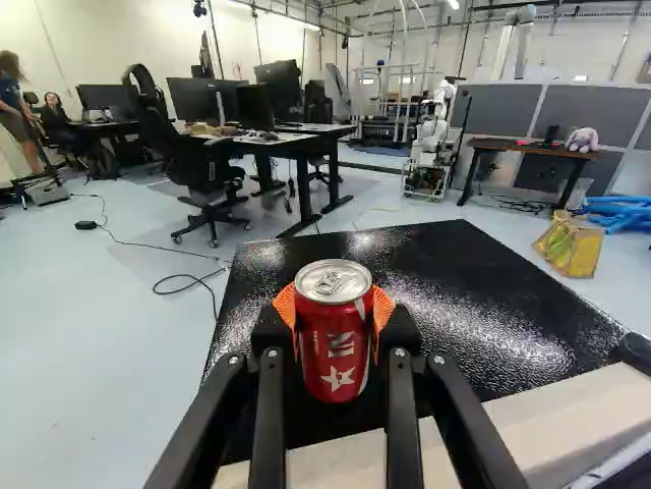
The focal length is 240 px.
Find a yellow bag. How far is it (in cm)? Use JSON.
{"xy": [572, 246], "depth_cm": 162.7}
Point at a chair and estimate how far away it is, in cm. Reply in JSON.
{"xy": [197, 167], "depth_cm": 167.1}
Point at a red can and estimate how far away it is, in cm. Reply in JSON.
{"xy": [334, 351], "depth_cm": 17.1}
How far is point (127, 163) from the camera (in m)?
4.37
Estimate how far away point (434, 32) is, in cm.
559.1
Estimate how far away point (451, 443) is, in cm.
10.2
